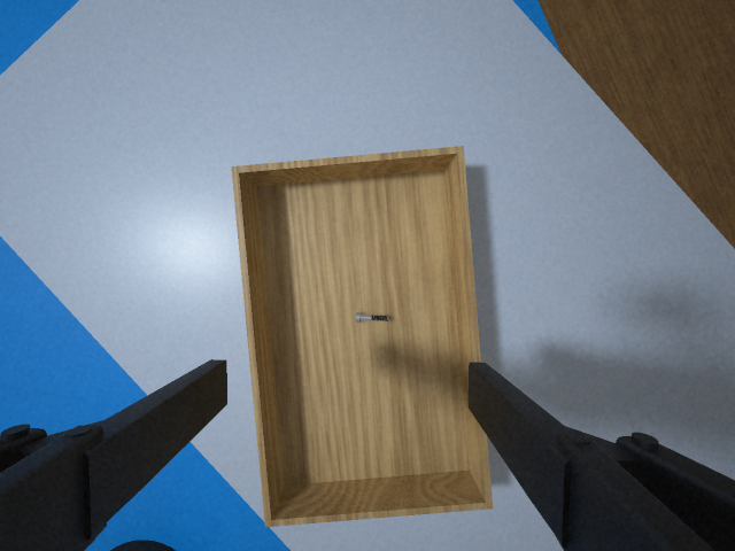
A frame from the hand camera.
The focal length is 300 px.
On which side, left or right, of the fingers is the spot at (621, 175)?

right

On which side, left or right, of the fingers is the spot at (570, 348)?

right

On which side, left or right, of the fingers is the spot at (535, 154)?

right

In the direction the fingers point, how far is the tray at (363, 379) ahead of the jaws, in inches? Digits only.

4.0

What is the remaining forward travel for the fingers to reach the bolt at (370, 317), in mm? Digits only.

96

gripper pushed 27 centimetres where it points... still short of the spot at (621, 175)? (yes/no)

No

